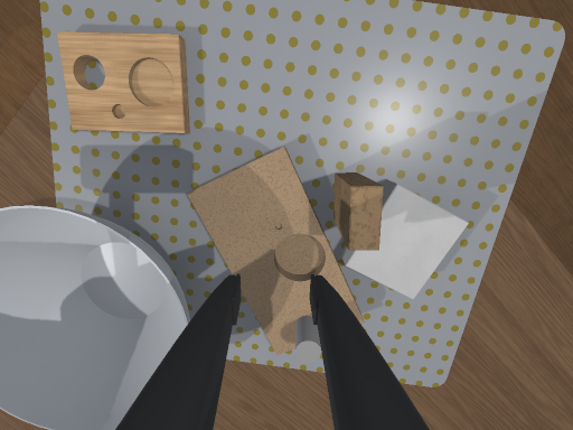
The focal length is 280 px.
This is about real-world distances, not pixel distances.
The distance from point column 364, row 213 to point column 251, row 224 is 9.7 cm.
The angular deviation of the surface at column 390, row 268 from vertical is 90°.
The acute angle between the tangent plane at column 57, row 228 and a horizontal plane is 53°.
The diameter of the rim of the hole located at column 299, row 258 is 4.3 cm.
